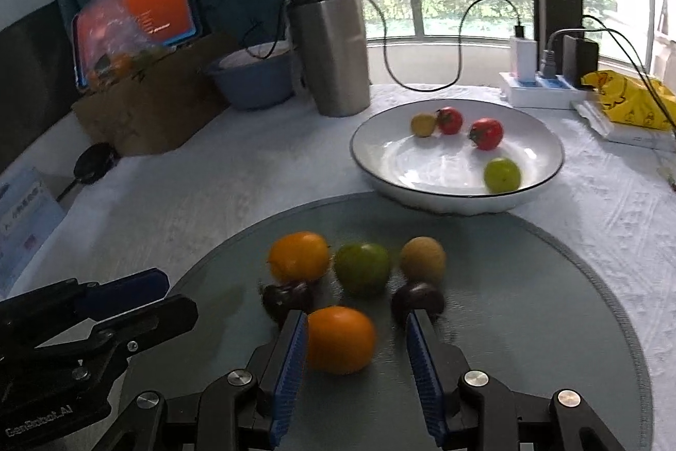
Question: To get to the tablet, must the white plate seen at [387, 166] move right or left in the picture? Answer in JSON.
Answer: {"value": "left"}

Question: Going by the photo, to move the tablet to where the green fruit seen at [362, 268] is, would you go right or left? Answer in JSON.
Answer: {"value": "right"}

Question: In the picture, is the brown fruit seen at [423, 259] further left or further right than the tablet? Answer in JSON.
Answer: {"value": "right"}

Question: Looking at this image, is the steel tumbler placed to the right or the left of the tablet? Answer in JSON.
Answer: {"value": "right"}

Question: If the green fruit seen at [362, 268] were slid to the steel tumbler, which way would it move in the image, down or up? Answer in JSON.
Answer: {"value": "up"}

Question: Horizontally in the image, is the tablet on the left or the right of the yellow fruit seen at [423, 124]? Answer in JSON.
Answer: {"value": "left"}

Question: Considering only width, is the green fruit seen at [362, 268] too wide to pass between fingers opened to 13 mm? Answer in JSON.
Answer: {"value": true}

